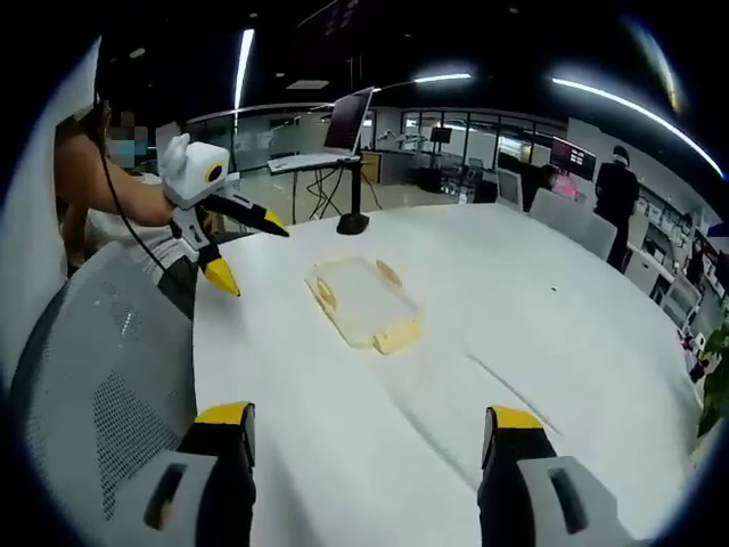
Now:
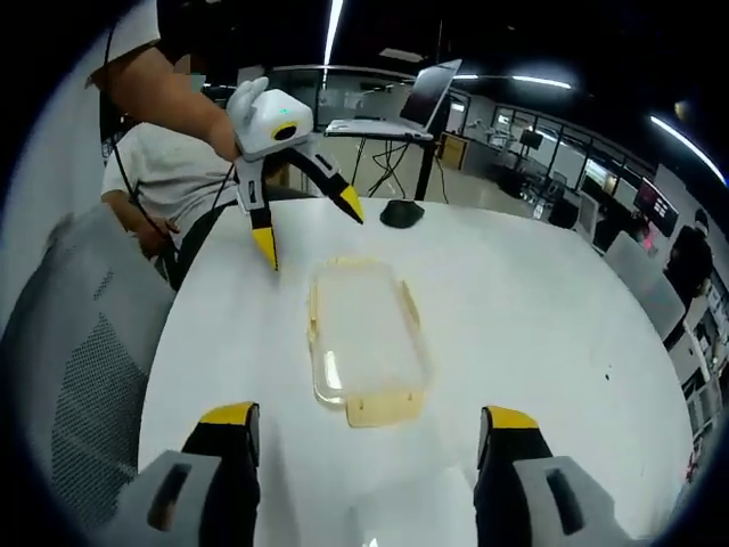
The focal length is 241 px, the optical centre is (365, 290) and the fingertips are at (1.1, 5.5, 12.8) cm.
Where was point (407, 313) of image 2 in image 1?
[387, 281]
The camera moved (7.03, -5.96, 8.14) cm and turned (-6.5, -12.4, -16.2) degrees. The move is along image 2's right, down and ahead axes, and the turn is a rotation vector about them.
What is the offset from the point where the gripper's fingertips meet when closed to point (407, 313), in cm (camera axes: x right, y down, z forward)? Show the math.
Same point in image 1: (387, 281)
Lens distortion: small
Corrected for the turn = (387, 281) rotated by (6.5, 12.4, 16.2) degrees = (447, 267)
Parallax in y = 267 - 313 = -46 px
Pixels from centre = 267 - 290 = -23 px
Depth = (focal length * move down - pixels from centre * move ahead) / parallax = (241 * (-5.96) - (-23) * 8.14) / (-46) = (-1436.36 - (-187.22)) / (-46) = -1249.14 / (-46) = 27.2 cm
Right of the camera = (x - centre x) * depth / focal length = (407 - 365) * 27.2 / 241 = 4.7 cm
Down from the camera = (y - centre y) * depth / focal length = (313 - 290) * 27.2 / 241 = 2.6 cm
From the fingertips = (right, down, depth) - fingertips = (4.7, 2.6, 27.2) - (1.1, 5.5, 12.8) = (3.6, -2.9, 14.4) cm
Would closing now pinch that exact spot? no
